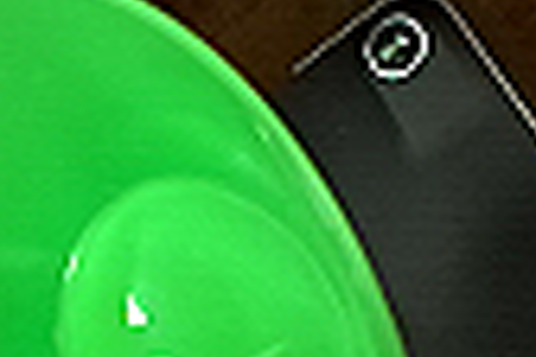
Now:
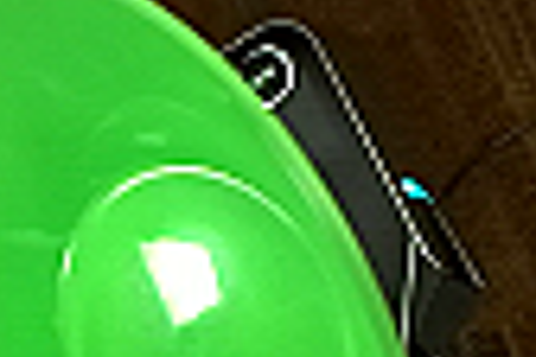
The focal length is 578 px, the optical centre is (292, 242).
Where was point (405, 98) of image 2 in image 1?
[533, 71]
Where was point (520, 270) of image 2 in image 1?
out of view
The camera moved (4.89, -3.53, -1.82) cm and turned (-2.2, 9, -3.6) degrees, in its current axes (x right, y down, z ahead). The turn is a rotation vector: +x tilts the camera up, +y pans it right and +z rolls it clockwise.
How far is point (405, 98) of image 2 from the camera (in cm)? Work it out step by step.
In image 1: (533, 71)
Lens distortion: small
Without the rotation = (533, 71) rotated by (2.2, -9, 3.6) degrees = (445, 68)
Shift in x = 445 - 405 = 40 px
Pixels from centre = 445 - 292 = 153 px
Depth = (focal length * move right - pixels from centre * move ahead) / shift = (578 * 4.89 - 153 * (-1.82)) / 40 = (2826.42 - (-278.46)) / 40 = 3104.88 / 40 = 77.6 cm
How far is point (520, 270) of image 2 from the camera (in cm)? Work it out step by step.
In image 1: out of view, so can't triangulate
Depth by eye: about 75.7 cm
